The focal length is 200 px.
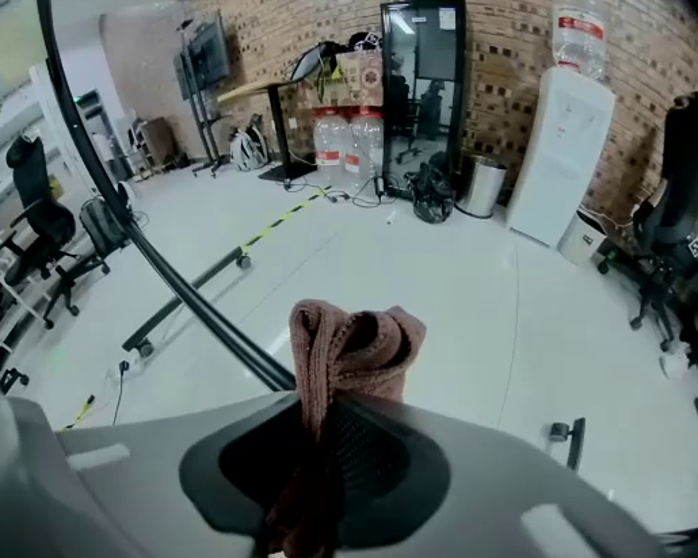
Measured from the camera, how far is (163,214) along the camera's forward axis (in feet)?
4.256

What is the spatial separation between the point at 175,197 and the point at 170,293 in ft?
5.253

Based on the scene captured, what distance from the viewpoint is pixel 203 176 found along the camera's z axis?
6.276 ft

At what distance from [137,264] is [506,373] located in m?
1.754

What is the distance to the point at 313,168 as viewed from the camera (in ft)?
5.251

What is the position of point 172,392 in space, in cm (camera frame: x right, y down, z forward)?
(-50.1, 32.6, 41.0)

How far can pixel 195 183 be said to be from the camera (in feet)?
5.843

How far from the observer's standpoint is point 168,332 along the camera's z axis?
21.46 inches

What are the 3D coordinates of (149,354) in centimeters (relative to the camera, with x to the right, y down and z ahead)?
(-66.8, 25.0, 47.4)

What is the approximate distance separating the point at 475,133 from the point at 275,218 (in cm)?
127.1

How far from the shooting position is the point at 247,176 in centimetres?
165.6

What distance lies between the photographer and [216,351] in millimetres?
512

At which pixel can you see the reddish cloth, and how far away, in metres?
[351,346], 0.100 metres

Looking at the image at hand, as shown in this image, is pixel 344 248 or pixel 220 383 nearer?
pixel 220 383

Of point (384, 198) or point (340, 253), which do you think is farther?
point (384, 198)

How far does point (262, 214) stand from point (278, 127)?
82.0 centimetres

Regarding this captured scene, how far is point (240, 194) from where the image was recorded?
1350mm

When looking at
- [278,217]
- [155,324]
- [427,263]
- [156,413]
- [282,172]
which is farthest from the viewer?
[282,172]
